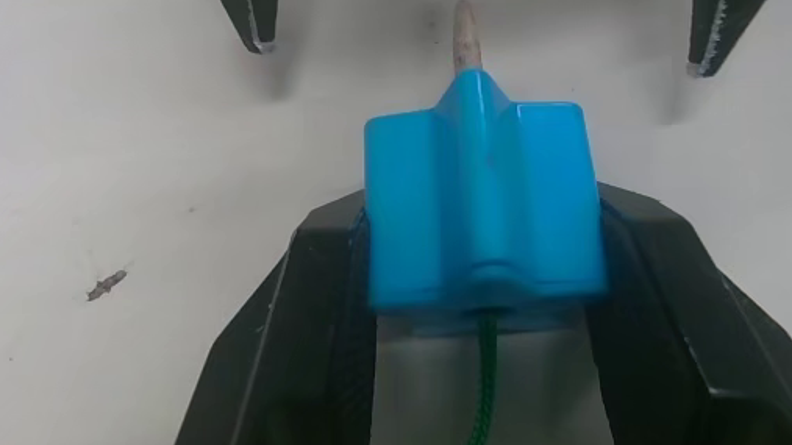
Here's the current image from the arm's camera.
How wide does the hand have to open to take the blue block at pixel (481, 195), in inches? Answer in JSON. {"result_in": 1.2}
